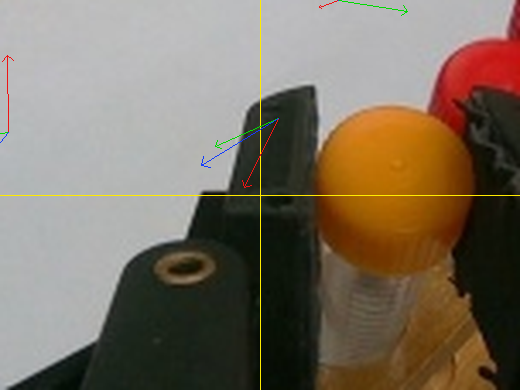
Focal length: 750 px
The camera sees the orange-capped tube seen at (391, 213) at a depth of 0.09 m.
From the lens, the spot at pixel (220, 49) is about 0.31 m away.
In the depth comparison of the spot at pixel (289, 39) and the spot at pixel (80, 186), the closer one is the spot at pixel (80, 186).
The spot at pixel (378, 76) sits 0.30 m from the camera.
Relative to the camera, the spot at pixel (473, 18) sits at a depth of 0.32 m.
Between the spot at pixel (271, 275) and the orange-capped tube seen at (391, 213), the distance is 0.02 m.
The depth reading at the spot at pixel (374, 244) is 0.09 m.
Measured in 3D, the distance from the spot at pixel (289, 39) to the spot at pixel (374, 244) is 0.24 m.
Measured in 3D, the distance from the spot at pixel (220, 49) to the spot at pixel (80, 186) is 0.09 m.
